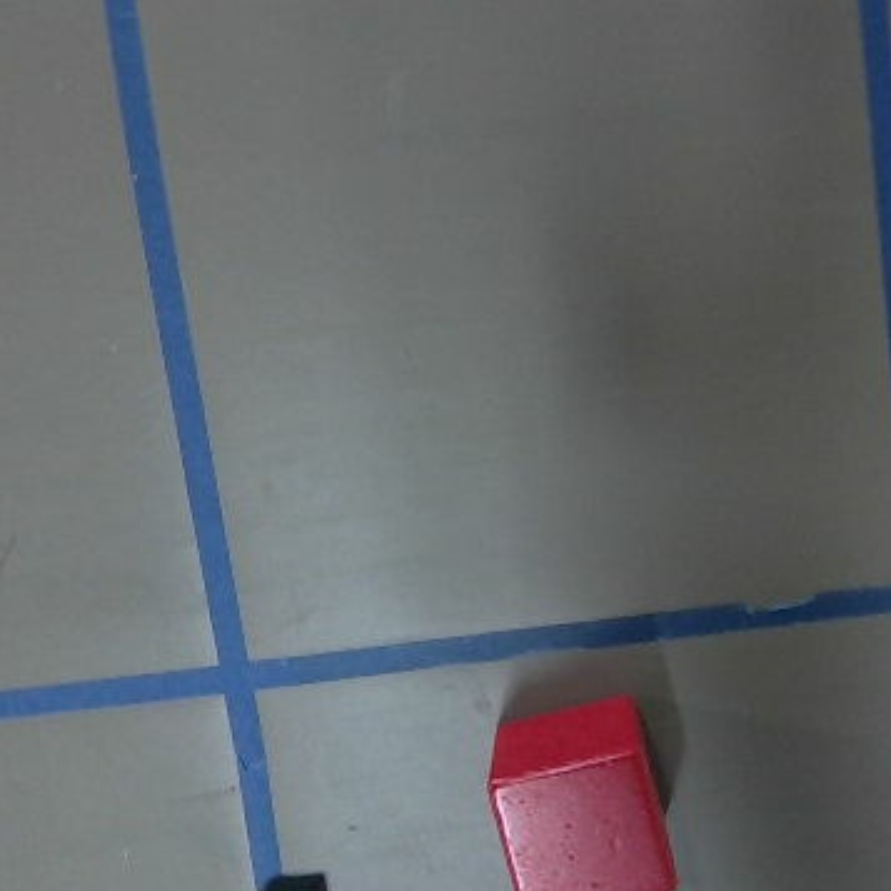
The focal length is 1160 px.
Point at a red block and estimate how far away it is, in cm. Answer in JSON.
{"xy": [575, 804], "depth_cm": 35.3}
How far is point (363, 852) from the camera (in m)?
0.407
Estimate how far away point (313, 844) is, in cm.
40.7
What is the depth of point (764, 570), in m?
0.397
